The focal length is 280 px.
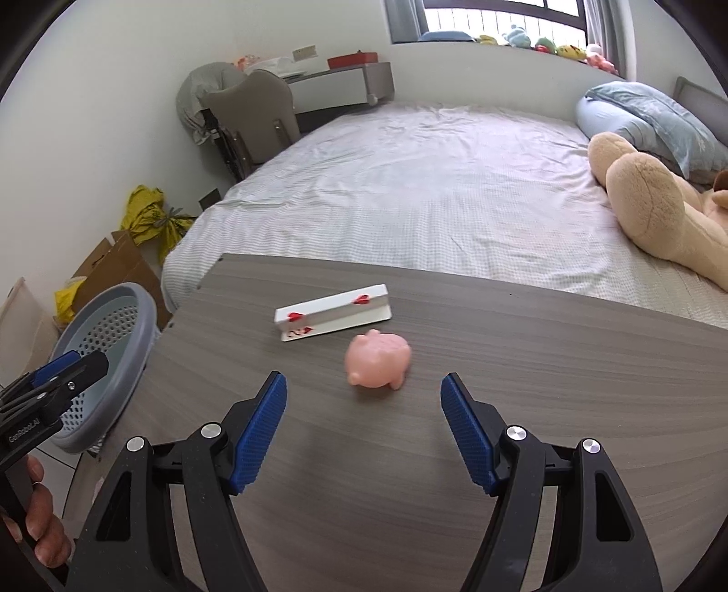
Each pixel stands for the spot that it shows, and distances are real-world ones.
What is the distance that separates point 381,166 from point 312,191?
0.187m

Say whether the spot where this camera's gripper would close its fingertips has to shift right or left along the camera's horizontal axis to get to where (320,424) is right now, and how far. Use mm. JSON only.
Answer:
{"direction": "left", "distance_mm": 30}

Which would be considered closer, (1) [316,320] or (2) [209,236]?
(1) [316,320]

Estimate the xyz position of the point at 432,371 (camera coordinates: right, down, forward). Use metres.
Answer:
(0.046, 0.045, 0.179)

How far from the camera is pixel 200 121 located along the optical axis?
3.414 ft

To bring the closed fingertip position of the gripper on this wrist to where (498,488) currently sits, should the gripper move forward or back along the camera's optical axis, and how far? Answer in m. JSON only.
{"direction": "back", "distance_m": 0.071}

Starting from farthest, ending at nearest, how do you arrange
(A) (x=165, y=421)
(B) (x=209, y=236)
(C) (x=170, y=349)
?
(B) (x=209, y=236) → (C) (x=170, y=349) → (A) (x=165, y=421)

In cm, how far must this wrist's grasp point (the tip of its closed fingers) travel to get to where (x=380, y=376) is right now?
2.4

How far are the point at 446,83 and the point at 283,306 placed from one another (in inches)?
63.21

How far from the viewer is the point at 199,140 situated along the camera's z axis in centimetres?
111.9

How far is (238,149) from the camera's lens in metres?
1.145

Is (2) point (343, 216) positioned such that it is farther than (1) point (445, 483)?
Yes

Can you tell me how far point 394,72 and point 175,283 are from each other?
5.114 feet

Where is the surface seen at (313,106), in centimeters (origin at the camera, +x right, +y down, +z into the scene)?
(-25.5, -98.5, 111.9)

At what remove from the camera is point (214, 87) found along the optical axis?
929 millimetres

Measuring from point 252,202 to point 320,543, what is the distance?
681mm

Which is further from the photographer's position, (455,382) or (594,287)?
(594,287)

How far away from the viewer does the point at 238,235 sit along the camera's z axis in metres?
0.530

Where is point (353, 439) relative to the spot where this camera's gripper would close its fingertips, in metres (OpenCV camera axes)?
(-0.008, 0.046, 0.029)

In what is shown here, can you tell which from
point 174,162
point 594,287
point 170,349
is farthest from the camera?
point 174,162

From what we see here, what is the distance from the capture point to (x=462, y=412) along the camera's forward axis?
90 mm

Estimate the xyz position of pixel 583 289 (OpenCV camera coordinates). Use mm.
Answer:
(307, -21, 302)

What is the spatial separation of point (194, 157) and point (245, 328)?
5.273 ft

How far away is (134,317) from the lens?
337 mm

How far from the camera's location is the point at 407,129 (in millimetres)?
854

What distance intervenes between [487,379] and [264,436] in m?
0.142

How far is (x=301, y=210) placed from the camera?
1.784 feet
